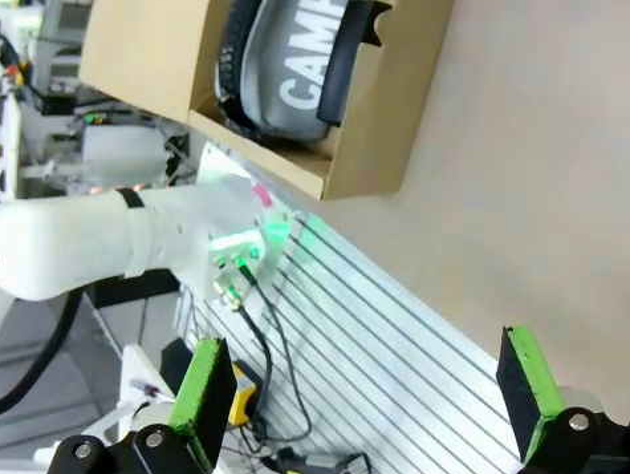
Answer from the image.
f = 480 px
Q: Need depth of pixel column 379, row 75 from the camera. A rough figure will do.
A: 30 cm
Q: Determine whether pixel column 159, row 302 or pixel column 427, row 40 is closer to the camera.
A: pixel column 427, row 40
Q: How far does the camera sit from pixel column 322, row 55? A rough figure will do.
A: 38 cm
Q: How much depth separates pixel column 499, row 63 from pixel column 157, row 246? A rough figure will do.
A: 32 cm
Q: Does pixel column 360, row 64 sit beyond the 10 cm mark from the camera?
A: yep
